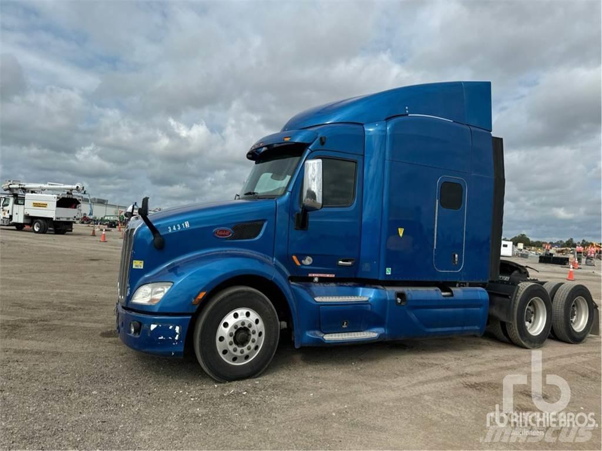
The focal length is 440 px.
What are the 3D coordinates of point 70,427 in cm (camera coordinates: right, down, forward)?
(-186, 163, 355)

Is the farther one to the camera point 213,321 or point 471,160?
point 471,160

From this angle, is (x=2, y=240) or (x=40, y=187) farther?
(x=40, y=187)

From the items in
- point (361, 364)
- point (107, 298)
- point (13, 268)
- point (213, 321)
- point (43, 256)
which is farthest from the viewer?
point (43, 256)

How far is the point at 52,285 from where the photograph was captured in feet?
34.9

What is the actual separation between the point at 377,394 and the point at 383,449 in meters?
1.18

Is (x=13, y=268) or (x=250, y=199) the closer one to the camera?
(x=250, y=199)

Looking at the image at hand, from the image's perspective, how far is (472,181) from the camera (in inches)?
260

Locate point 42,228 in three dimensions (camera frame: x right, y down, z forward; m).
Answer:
(-19.32, 0.24, 32.91)

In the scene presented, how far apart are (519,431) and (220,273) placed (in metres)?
3.19

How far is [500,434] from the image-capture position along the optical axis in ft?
12.7

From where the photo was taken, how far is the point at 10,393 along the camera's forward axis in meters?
4.17

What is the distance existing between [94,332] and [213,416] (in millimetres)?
3535

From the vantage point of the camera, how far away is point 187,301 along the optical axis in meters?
4.53

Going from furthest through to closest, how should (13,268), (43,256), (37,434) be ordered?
(43,256)
(13,268)
(37,434)

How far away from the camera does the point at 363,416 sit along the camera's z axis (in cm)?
407

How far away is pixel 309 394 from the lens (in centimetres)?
454

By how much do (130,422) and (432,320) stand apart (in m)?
4.02

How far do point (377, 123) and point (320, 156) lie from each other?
103 cm

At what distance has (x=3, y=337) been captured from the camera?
240 inches

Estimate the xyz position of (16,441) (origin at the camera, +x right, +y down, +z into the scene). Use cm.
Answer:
(-213, 162, 330)

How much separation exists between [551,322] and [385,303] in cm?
363

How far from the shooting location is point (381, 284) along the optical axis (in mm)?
5938
